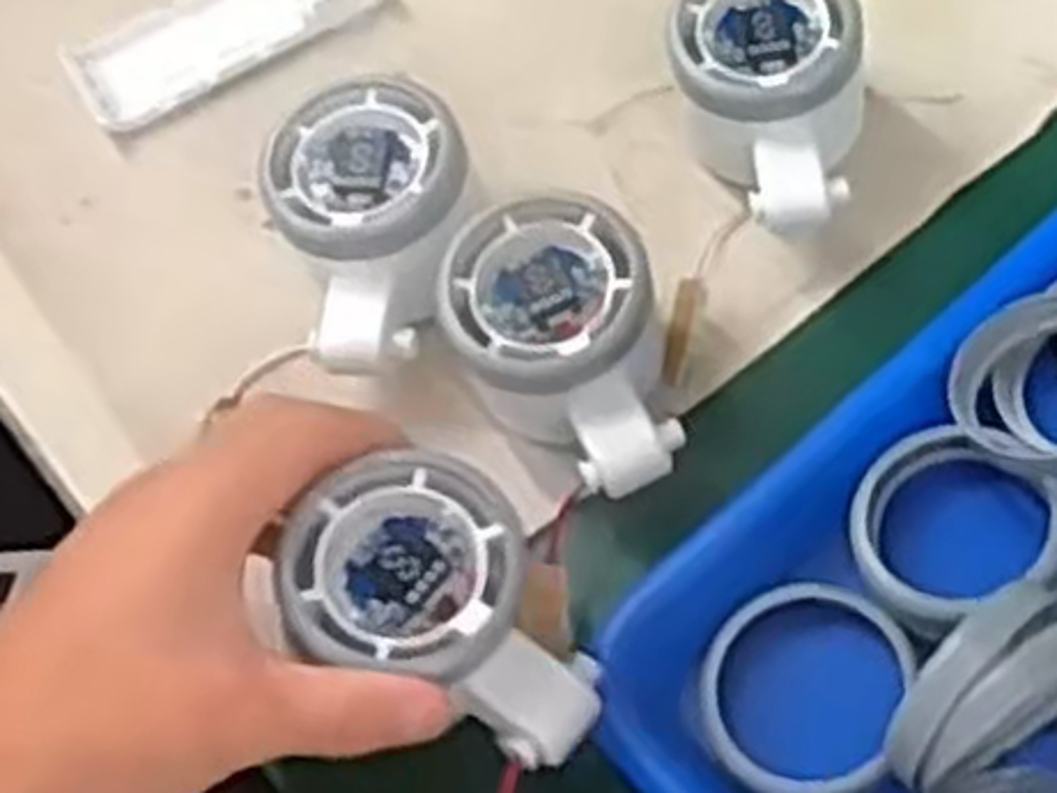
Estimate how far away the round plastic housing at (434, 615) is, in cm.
41.2
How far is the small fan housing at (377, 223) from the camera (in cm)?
49.5
